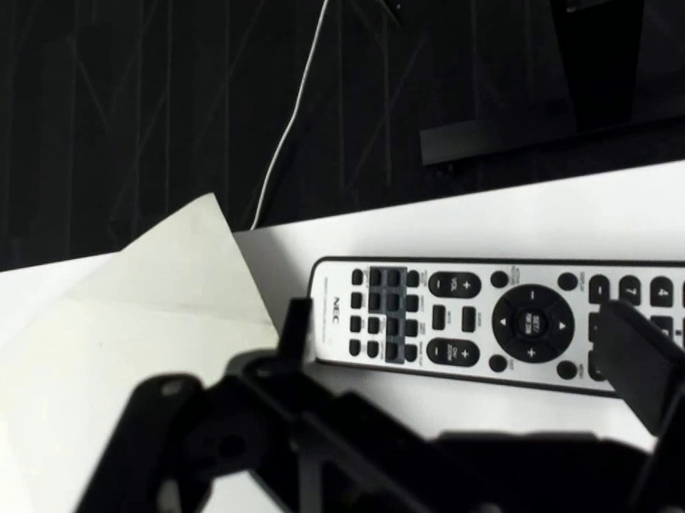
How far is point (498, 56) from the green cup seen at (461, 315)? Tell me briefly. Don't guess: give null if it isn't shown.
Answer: null
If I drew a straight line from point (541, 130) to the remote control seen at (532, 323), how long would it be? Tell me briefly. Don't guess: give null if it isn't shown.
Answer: Straight line: 73.3 centimetres.
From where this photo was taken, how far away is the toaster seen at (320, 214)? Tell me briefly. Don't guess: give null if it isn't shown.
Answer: null
